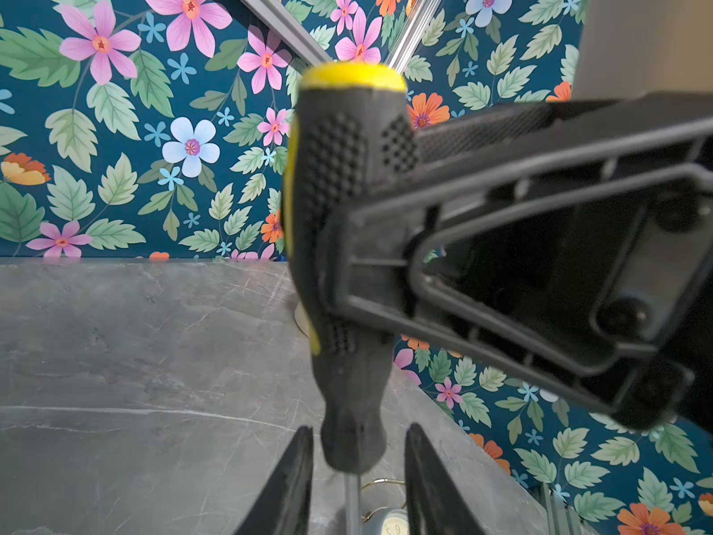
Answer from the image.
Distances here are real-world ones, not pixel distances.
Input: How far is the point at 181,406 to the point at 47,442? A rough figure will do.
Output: 10 cm.
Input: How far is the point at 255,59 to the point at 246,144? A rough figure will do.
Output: 13 cm.
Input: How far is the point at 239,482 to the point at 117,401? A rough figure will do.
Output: 14 cm.
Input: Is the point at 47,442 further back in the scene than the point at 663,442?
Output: No.
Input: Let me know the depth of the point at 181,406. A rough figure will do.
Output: 33 cm.
